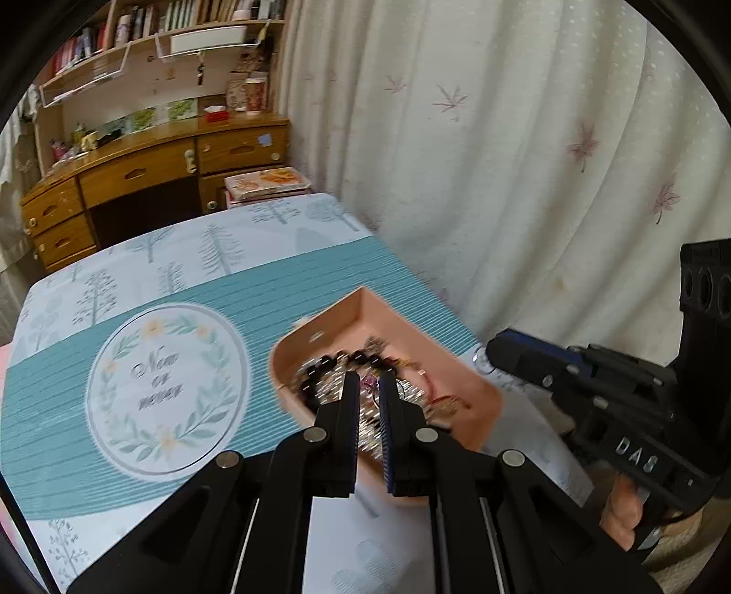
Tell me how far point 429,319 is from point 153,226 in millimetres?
1076

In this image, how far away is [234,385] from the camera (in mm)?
231

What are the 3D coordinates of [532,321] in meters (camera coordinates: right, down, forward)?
(0.194, 0.014, 0.284)

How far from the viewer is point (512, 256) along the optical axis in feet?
1.05

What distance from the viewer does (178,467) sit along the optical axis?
0.546 feet

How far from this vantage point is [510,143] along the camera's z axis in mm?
294

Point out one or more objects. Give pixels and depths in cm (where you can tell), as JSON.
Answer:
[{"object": "patterned tablecloth", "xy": [60, 379]}, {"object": "pink tray", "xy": [475, 389], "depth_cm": 23.5}, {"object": "small earring", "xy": [368, 380], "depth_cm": 24.0}]

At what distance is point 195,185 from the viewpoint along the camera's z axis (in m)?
0.82

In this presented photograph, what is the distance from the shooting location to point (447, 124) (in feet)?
1.11

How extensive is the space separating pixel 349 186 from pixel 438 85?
36.4 cm

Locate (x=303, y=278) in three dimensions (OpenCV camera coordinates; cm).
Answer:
(-7.6, -3.9, 34.2)

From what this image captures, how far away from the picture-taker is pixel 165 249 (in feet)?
1.12

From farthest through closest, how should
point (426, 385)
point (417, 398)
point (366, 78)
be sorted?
1. point (366, 78)
2. point (426, 385)
3. point (417, 398)

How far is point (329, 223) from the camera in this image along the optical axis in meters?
0.44

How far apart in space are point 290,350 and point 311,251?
19.5cm

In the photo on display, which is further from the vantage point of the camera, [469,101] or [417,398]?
[469,101]

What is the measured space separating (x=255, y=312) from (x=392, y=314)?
0.488ft

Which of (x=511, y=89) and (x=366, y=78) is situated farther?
(x=366, y=78)
